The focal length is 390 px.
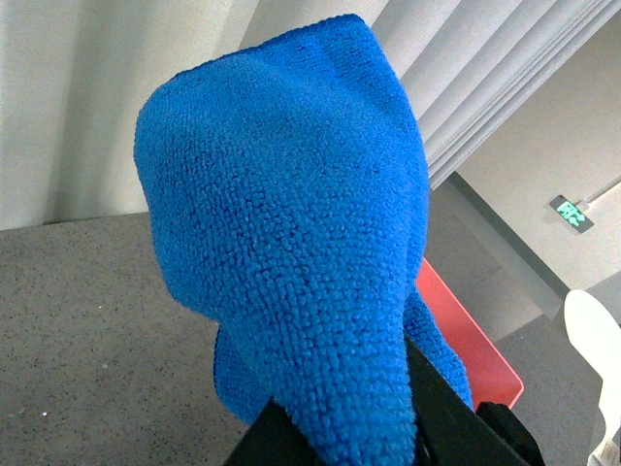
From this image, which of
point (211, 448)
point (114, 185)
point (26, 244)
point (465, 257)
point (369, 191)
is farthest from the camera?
point (465, 257)

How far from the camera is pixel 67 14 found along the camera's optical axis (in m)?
0.30

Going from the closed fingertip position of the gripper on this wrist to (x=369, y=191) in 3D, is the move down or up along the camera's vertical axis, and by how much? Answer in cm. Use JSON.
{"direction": "up", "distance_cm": 3.2}

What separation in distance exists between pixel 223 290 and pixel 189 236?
1.8cm

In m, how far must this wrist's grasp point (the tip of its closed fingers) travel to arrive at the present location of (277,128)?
0.05

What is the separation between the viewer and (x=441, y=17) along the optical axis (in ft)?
1.73

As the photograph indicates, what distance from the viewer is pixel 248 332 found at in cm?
7.2

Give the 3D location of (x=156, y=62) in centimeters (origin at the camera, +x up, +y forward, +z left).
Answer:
(17.1, 37.4, 14.9)

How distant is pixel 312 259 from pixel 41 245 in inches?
18.57

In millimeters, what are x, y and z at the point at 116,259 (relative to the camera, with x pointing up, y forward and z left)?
(-25, 473, 237)

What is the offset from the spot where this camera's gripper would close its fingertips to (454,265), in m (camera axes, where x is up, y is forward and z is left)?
(-0.043, 0.830, -0.339)

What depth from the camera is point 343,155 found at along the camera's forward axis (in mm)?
95

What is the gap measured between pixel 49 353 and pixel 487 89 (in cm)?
88.8

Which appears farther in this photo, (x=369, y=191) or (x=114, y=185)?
(x=114, y=185)

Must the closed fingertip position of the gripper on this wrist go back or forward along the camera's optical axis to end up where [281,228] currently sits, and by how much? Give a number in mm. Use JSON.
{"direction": "back", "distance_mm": 24}

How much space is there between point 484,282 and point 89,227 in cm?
85.3

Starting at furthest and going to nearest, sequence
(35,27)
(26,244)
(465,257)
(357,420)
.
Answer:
(465,257) > (26,244) > (35,27) > (357,420)

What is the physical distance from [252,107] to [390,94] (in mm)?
50

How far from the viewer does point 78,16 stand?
30.6cm

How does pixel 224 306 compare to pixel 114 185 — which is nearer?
pixel 224 306

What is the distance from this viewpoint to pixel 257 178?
88 mm

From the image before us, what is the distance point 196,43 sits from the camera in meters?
0.36

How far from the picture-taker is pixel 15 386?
0.33m

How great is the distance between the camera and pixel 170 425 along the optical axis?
1.222 ft

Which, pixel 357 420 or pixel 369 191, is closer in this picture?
pixel 357 420

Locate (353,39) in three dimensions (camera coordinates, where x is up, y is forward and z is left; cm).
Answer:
(7.4, 14.3, -1.6)

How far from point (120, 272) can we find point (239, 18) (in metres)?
0.31
